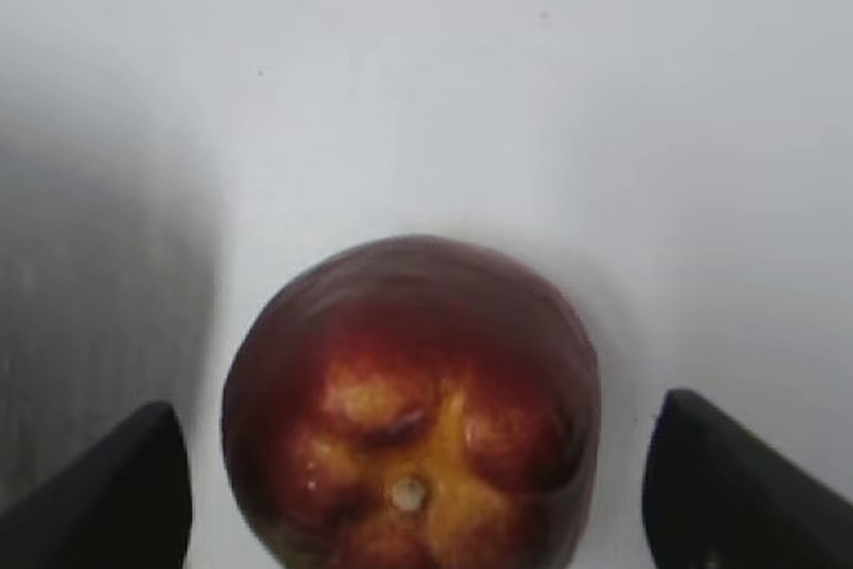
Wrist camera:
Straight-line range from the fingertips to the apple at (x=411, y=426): 0.017 m.
